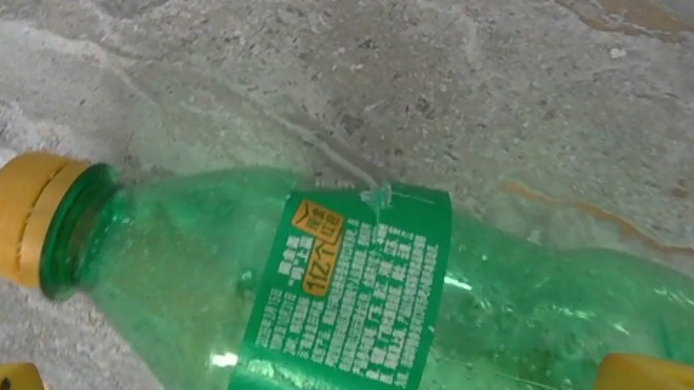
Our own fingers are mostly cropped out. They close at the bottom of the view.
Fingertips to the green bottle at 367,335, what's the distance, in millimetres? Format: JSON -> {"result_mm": 12}
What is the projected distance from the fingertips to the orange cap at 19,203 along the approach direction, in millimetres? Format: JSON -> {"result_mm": 31}
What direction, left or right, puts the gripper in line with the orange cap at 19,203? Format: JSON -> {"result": "left"}
